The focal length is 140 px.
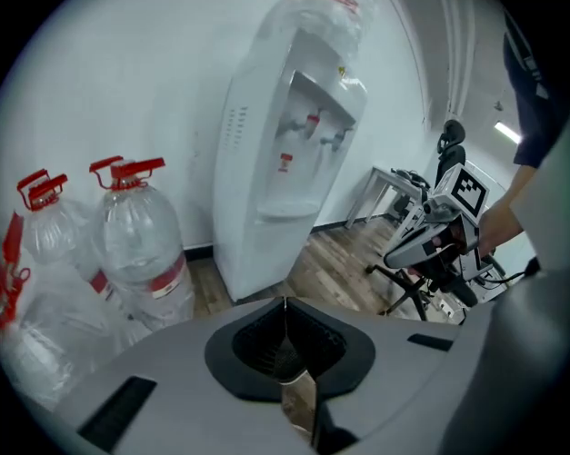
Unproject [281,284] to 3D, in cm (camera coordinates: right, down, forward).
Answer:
(-1.9, 29.7, 67.7)

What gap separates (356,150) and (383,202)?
1.96m

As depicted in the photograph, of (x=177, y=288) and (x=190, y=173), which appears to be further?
(x=190, y=173)

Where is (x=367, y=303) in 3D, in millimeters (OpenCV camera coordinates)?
(524, 484, 721)

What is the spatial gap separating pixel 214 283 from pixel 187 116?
2.107 feet

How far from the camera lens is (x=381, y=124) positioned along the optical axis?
0.85m

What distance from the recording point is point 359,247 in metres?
1.29

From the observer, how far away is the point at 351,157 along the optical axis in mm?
886

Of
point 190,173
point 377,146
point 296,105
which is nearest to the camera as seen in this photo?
point 296,105

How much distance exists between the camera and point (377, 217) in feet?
8.84

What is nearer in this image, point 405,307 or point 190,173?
point 190,173

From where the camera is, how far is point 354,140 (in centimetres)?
78.8

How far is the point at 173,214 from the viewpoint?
33.5 cm

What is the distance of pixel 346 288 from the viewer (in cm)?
78.8

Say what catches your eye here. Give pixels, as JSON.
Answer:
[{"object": "white water dispenser", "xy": [286, 150]}]

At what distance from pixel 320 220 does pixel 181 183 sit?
39.85 inches

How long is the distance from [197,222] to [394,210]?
13.285 ft

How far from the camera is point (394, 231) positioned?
237.2 centimetres
